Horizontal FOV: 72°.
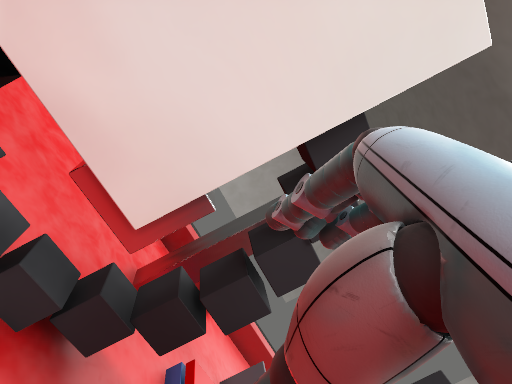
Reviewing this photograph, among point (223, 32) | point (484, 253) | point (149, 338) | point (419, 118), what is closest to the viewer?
point (484, 253)

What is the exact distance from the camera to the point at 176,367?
0.653m

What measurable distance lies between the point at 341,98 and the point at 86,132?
0.219 m

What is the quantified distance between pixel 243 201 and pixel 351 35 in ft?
29.669

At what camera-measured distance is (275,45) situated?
11.40 inches

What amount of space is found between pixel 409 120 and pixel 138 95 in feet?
24.691

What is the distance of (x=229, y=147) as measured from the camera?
0.315 meters

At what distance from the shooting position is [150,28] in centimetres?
27.3

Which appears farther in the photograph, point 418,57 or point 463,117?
point 463,117

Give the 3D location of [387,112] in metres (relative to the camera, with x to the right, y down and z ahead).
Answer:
(2.892, -1.749, 7.812)

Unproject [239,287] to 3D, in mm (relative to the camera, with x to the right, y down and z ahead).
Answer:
(-21, 120, 445)

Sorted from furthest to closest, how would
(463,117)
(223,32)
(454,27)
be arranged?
(463,117), (454,27), (223,32)

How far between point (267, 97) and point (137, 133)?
11.4cm

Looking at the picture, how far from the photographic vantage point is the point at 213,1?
0.272 m

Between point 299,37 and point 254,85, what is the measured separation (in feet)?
0.172

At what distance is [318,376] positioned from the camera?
0.316 ft

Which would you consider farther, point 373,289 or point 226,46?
point 226,46

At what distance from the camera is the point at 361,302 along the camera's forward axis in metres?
0.085

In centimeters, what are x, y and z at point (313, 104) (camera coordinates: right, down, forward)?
(5.0, -7.7, 31.1)

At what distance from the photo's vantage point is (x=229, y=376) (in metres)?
0.948

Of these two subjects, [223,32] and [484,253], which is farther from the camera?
[223,32]

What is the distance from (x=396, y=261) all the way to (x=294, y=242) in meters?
0.349

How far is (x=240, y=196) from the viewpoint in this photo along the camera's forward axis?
925.9 centimetres
